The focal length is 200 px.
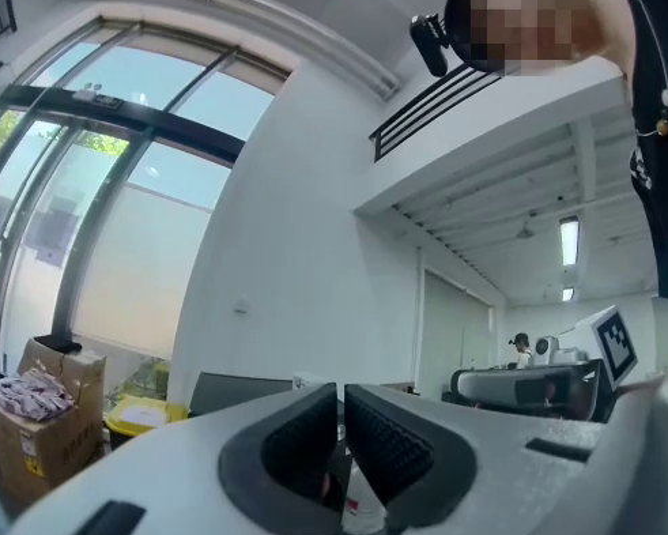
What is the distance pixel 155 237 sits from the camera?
1.303 meters

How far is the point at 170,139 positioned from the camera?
1.419m

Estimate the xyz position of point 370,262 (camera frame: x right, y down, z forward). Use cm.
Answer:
(36.1, -5.6, 199.8)

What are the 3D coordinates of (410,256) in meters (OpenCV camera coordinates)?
(0.924, -0.140, 2.404)

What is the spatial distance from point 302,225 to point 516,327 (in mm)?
5497

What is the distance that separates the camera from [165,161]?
4.633 feet

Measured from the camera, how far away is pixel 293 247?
157.9 cm

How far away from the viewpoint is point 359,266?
1913 mm

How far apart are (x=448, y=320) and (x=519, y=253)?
150.1 centimetres

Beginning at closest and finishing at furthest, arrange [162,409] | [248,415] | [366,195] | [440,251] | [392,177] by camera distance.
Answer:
[248,415] → [162,409] → [392,177] → [366,195] → [440,251]

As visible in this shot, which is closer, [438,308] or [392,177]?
[392,177]

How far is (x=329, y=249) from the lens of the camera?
5.771 ft

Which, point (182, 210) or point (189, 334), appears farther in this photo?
point (182, 210)

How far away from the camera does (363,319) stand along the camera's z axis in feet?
5.986

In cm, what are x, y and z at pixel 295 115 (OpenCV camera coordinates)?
(-39.4, -157.6, 185.8)

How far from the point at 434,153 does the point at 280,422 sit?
1746 millimetres

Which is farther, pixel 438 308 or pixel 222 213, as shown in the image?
pixel 438 308

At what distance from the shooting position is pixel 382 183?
1.754m

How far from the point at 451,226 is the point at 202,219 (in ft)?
8.622

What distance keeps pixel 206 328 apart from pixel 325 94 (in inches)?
111.77

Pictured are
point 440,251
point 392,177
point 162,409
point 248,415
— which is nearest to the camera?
point 248,415

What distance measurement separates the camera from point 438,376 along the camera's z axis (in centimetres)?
258.0

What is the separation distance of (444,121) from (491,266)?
272.3 centimetres
